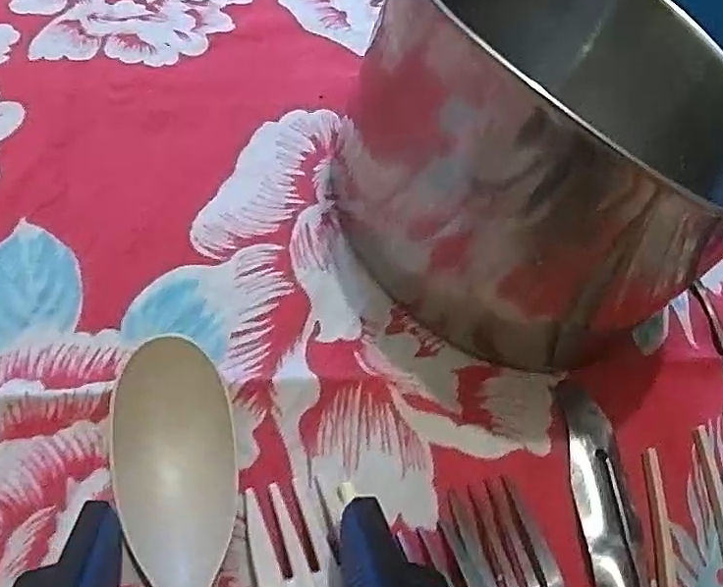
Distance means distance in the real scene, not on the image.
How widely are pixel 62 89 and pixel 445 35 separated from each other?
0.137 m

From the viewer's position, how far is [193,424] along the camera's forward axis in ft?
0.421

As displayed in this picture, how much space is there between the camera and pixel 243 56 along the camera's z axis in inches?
8.22

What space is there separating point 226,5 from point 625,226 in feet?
0.614

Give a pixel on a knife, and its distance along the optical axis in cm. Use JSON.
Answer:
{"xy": [603, 522], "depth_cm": 14.9}

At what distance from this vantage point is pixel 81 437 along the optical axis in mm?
122

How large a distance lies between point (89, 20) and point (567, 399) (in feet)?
0.705

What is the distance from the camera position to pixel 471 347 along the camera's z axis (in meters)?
0.161

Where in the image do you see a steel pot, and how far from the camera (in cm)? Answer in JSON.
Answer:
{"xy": [559, 159], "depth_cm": 10.7}

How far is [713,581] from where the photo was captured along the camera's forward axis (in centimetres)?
15.5

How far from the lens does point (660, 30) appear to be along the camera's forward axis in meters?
0.170

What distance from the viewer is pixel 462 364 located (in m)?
0.163

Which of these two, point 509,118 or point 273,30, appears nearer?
point 509,118

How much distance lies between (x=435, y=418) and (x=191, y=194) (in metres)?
0.092

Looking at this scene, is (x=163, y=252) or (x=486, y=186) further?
(x=163, y=252)

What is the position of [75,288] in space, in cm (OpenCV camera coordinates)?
(-7.2, -0.3, 14.2)

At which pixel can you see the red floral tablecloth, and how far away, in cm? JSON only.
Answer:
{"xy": [58, 159], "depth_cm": 16.2}

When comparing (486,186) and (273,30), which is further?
(273,30)

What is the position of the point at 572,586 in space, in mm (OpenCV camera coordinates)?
(60, 73, 140)

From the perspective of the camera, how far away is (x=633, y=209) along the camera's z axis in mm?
107

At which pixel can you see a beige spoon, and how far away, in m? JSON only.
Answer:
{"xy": [176, 473], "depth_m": 0.122}
